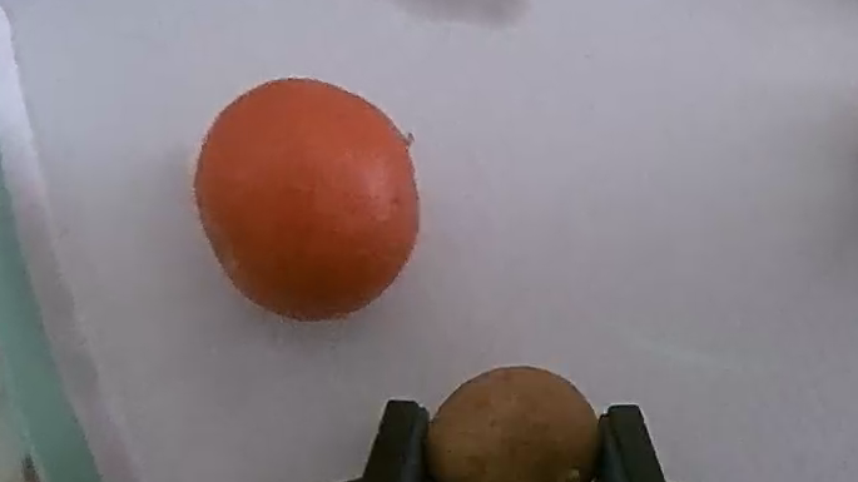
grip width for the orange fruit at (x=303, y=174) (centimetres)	3.4
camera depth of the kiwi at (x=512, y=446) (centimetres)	10.8
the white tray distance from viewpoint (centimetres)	15.7
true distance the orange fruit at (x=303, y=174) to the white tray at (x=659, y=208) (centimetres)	7.8
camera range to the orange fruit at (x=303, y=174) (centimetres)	10.9
